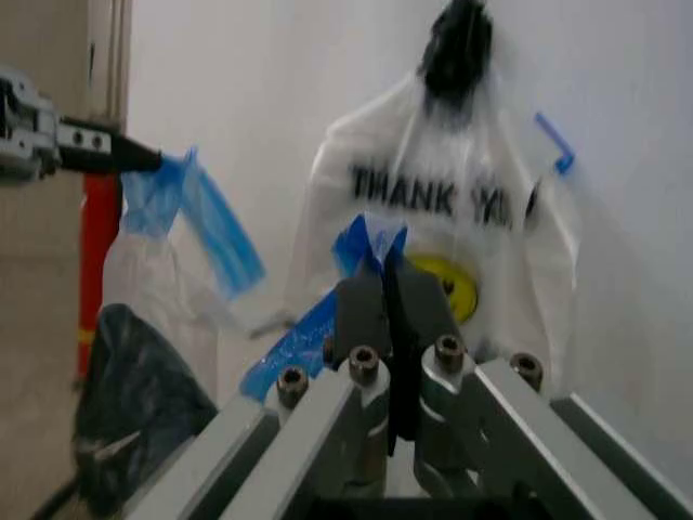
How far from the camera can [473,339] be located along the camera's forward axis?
1.377 feet

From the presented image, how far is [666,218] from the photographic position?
1.150ft

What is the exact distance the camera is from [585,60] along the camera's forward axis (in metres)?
0.387

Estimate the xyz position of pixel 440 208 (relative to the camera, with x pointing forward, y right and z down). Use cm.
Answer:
(43.2, 12.1, -4.9)

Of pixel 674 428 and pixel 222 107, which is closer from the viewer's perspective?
pixel 674 428

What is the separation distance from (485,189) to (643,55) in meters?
0.181

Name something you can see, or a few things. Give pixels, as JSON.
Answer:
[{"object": "bin", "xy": [139, 405]}]

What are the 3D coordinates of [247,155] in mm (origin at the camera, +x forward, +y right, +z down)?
(678, -182, -154)

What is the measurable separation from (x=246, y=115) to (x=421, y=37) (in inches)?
13.95

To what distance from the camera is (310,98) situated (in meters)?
0.596

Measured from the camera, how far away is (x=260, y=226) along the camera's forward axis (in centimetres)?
65.7

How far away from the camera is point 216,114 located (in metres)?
0.734

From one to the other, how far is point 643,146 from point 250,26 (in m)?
0.635

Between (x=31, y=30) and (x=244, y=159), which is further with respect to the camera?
(x=31, y=30)

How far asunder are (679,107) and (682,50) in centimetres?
4.2

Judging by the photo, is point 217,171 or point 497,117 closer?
point 497,117

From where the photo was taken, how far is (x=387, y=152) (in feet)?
1.526

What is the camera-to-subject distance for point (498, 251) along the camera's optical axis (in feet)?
1.302
